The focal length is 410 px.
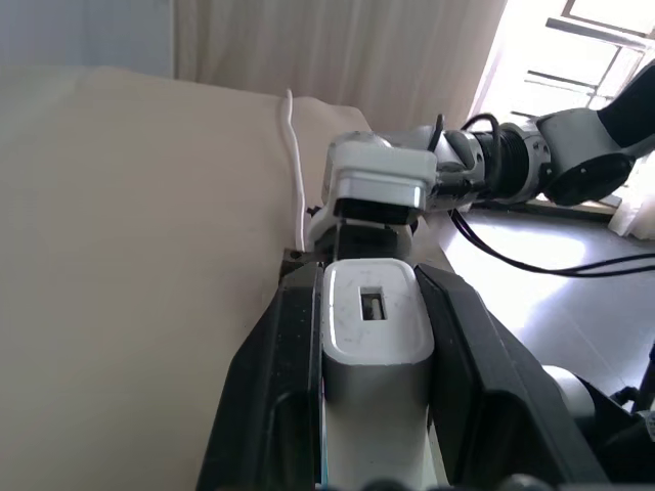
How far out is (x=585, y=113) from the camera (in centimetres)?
31.1

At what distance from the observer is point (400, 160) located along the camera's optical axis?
0.580ft

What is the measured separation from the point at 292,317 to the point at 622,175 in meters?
0.337

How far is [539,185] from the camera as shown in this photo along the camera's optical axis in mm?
316

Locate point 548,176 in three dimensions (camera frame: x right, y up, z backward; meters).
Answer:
(0.170, 0.054, -0.310)

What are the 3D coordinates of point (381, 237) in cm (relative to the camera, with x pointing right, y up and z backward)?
(3.0, 0.5, -22.7)

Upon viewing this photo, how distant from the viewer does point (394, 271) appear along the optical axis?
3.71 inches

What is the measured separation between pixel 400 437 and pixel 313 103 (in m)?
0.610

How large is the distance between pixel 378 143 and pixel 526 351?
13.4cm

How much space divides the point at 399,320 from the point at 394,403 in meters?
0.016

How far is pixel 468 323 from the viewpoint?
6.9 cm

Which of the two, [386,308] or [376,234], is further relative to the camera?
[376,234]

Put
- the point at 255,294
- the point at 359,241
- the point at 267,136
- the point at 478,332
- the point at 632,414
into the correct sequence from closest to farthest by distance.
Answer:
the point at 478,332, the point at 359,241, the point at 255,294, the point at 632,414, the point at 267,136

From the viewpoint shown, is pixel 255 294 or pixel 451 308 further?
pixel 255 294

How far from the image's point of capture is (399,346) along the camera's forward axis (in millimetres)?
76

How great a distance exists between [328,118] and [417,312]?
1.793 feet

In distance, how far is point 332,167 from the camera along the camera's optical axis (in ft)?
0.604

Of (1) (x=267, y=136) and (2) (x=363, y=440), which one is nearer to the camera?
(2) (x=363, y=440)

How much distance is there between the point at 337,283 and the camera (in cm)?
9.1

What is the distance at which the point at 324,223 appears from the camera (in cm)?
23.3

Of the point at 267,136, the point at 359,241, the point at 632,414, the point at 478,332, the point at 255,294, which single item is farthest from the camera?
the point at 267,136

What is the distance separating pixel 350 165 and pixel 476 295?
0.358 ft

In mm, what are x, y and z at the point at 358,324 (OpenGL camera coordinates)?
(6, -16, -81)
